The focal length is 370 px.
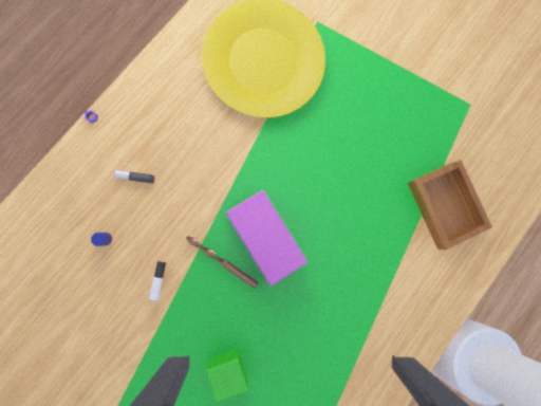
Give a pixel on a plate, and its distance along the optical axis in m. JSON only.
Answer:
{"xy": [263, 57], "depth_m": 0.466}

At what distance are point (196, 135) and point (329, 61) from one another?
19.5cm

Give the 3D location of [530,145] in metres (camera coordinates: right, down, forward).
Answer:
(0.347, -0.077, 0.497)

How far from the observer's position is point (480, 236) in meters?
0.479

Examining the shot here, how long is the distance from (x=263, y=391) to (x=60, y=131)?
1.217m

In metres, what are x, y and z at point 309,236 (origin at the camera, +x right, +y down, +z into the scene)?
(0.047, 0.041, 0.457)

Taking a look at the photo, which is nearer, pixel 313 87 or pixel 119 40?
pixel 313 87

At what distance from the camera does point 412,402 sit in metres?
0.825

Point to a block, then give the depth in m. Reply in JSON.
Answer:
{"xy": [266, 238], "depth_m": 0.413}

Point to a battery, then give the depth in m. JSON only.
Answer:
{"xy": [157, 280], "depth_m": 0.425}

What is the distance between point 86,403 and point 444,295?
44.1cm

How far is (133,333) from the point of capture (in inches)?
16.85

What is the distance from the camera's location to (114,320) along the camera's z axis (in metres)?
0.427

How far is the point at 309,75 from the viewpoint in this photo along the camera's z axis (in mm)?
462

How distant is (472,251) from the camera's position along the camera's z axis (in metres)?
0.476

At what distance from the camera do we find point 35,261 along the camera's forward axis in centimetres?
42.4

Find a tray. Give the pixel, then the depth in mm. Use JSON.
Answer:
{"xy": [449, 205], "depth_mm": 475}

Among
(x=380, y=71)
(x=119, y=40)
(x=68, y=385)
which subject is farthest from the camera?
(x=119, y=40)

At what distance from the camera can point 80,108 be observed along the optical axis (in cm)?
131.0

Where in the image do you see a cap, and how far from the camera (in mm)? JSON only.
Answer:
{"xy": [100, 239], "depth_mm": 410}

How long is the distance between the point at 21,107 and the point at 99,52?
329 millimetres

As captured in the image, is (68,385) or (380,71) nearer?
(68,385)
